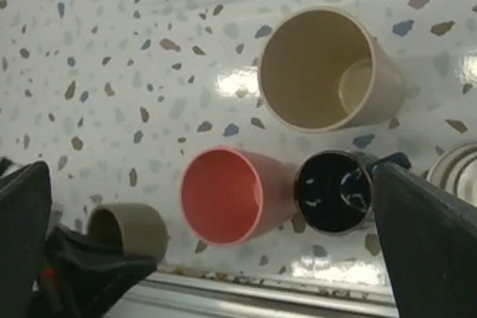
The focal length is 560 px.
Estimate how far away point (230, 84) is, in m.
0.57
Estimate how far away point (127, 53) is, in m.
0.65
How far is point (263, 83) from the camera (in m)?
0.40
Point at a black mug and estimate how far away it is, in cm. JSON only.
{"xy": [332, 190], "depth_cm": 42.3}
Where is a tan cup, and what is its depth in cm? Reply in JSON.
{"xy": [134, 229], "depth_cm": 46.6}
